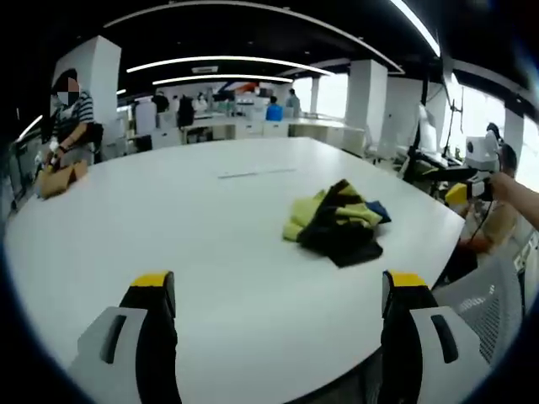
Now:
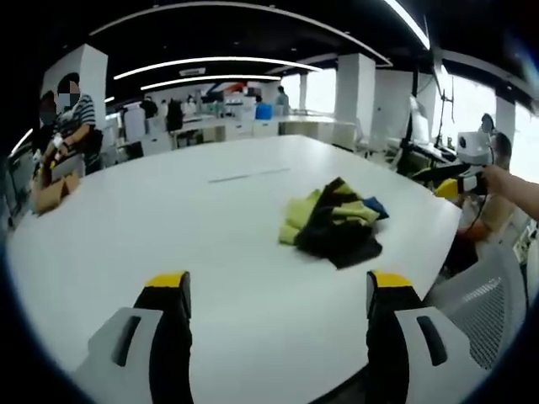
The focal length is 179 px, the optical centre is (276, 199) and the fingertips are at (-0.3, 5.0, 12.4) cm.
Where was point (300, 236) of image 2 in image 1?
[303, 233]
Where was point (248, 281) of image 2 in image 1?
[249, 275]
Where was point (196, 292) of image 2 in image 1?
[188, 289]
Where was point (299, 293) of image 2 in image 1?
[299, 289]
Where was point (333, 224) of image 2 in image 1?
[336, 224]
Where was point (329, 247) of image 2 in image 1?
[331, 246]
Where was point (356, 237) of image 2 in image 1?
[358, 239]
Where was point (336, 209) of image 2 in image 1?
[340, 209]
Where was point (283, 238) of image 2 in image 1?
[286, 235]
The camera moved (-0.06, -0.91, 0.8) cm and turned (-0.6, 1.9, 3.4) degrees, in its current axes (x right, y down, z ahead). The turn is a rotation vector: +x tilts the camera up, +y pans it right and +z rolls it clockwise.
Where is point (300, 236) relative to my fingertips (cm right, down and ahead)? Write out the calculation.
In image 1: (303, 233)
Lens distortion: small
Without the rotation = (303, 233) rotated by (0.6, -1.9, -3.4) degrees = (299, 229)
Shift in y = 229 - 236 = -7 px, too small to triangulate
Estimated depth: about 30.9 cm
Right of the camera = (x - centre x) * depth / focal length = (300 - 276) * 30.9 / 179 = 4.1 cm
Down from the camera = (y - centre y) * depth / focal length = (236 - 199) * 30.9 / 179 = 6.4 cm
From the fingertips = (right, down, depth) - fingertips = (4.1, 6.4, 30.9) - (-0.3, 5.0, 12.4) = (4.4, 1.4, 18.5) cm
Would the fingertips close on that exact spot? no
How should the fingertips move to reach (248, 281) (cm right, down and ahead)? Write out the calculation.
In image 1: (249, 275)
Lens distortion: small
Without the rotation = (249, 275) rotated by (0.6, -1.9, -3.4) degrees = (248, 275)
Shift in y = 275 - 281 = -6 px, too small to triangulate
Estimated depth: about 25.0 cm
Right of the camera: about -4.4 cm
Down from the camera: about 12.5 cm
From the fingertips = (right, down, depth) - fingertips = (-4.4, 12.5, 25.0) - (-0.3, 5.0, 12.4) = (-4.1, 7.5, 12.6) cm
Would the fingertips close on that exact spot? no
